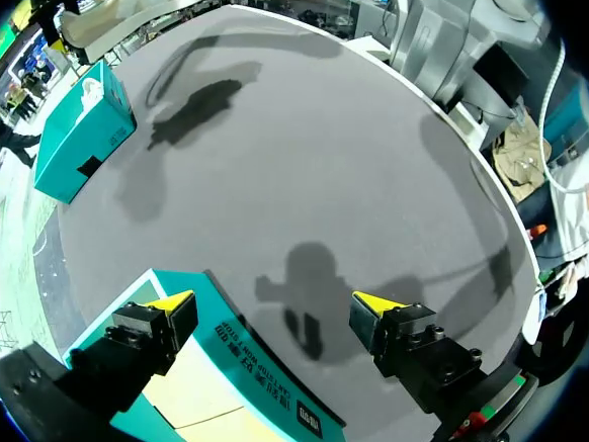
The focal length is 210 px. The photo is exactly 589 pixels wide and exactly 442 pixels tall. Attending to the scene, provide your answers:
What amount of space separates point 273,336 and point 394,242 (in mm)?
237

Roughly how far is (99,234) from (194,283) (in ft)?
0.99

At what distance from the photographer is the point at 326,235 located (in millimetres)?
323

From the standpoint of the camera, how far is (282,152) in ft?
1.18

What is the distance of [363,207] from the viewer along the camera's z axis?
333mm

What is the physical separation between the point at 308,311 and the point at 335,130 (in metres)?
0.31

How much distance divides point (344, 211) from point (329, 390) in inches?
11.60

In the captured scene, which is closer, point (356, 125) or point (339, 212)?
point (339, 212)

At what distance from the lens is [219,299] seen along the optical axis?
27.9 cm

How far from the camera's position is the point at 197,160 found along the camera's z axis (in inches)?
14.02

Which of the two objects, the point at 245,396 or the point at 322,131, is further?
the point at 322,131

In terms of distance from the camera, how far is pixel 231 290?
301 millimetres

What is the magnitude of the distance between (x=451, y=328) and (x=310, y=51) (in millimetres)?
721

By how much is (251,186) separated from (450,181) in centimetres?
39.3

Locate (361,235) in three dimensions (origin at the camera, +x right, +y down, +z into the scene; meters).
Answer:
(0.105, 0.022, 0.322)

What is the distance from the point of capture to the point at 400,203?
1.101 feet

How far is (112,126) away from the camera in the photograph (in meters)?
0.32

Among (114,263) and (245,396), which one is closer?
(245,396)

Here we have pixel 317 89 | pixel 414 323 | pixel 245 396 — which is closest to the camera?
pixel 414 323

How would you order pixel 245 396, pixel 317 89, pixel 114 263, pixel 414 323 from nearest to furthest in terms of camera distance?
pixel 414 323
pixel 245 396
pixel 114 263
pixel 317 89

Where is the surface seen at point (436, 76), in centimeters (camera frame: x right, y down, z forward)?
(53.4, -52.7, 52.1)

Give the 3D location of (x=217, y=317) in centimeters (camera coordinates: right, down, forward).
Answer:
(-9.4, 11.9, 23.3)

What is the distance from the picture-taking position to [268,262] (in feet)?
1.02
